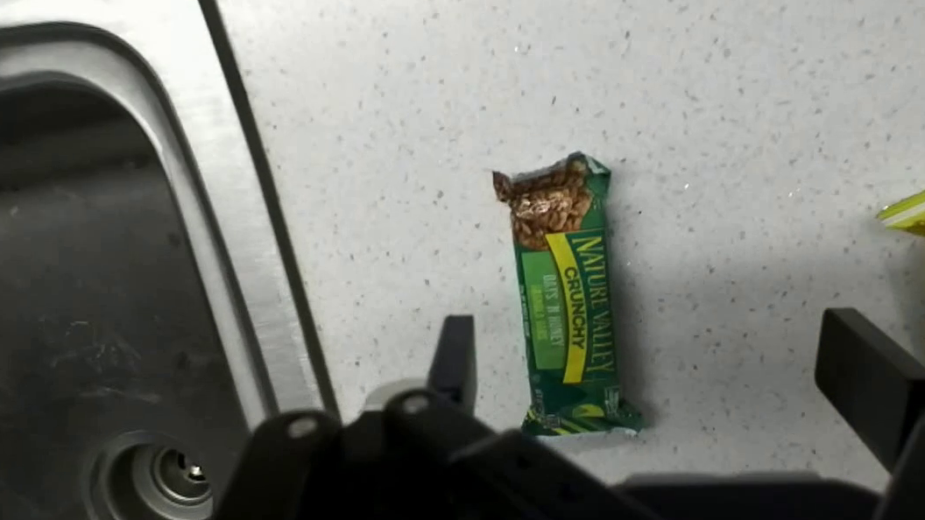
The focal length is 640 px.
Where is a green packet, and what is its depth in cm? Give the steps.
Location: (554, 196)
Edge pixels: (551, 165), (583, 432)
Size in the image = √((583 - 551)² + (432 - 165)²) = 269 px
Physical size ≈ 11.9 cm
Depth = focal length × physical size / size in the image = 640 × 11.9 / 269 = 28.3 cm
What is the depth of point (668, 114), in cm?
27.3
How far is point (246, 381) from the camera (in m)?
0.319
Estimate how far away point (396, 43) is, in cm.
27.5
